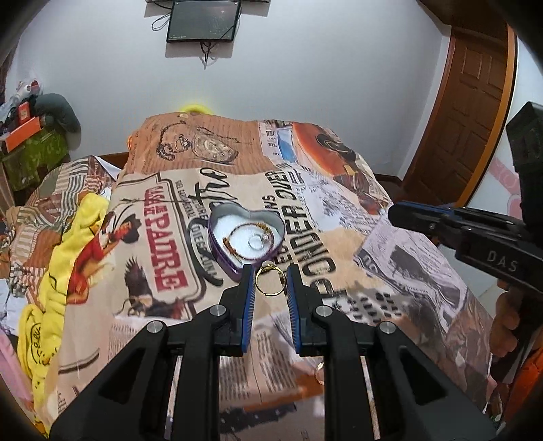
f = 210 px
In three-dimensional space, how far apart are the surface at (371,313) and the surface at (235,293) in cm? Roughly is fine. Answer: The distance of the surface at (371,313) from the surface at (235,293) is about 18 cm.
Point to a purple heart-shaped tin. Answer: (244,237)
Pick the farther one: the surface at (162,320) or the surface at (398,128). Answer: In this photo, of the surface at (162,320) and the surface at (398,128), the more distant one is the surface at (398,128).
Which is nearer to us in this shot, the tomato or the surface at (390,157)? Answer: I can't find the tomato in this picture.
